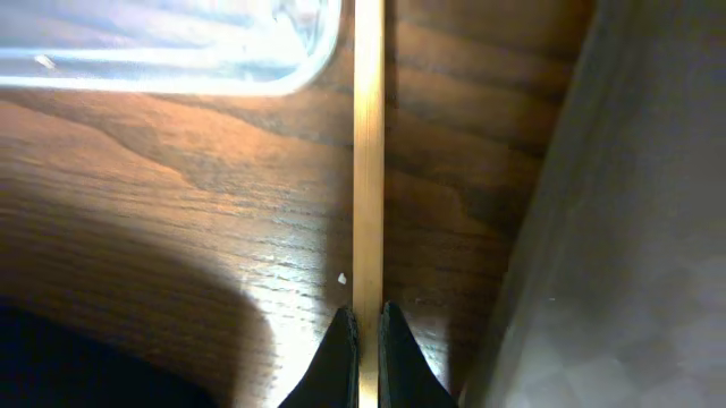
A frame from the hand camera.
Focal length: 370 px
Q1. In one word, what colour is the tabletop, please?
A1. Brown

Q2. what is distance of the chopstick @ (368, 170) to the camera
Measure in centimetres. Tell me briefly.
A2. In camera coordinates, the chopstick @ (368, 170) has a depth of 9.6 centimeters.

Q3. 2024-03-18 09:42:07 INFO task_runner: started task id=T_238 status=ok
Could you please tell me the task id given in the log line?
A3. The task id is T_238.

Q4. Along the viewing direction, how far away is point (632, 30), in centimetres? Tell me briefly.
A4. The camera is separated from point (632, 30) by 8.7 centimeters.

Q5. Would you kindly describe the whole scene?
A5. A pale, slender stick runs down the middle of the view to the dark tips of a gripper, above a wood-grained surface. A clear or whitish item with a rounded corner is at the upper left, and a large grey object fills the right side. A dark shape sits in the lower left corner.

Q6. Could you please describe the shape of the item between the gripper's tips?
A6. It is long, thin and straight, like a stick.

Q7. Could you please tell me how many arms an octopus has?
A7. Eight arms

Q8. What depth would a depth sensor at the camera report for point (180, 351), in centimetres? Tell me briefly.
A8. The z-distance from the camera to point (180, 351) is 11.5 centimeters.

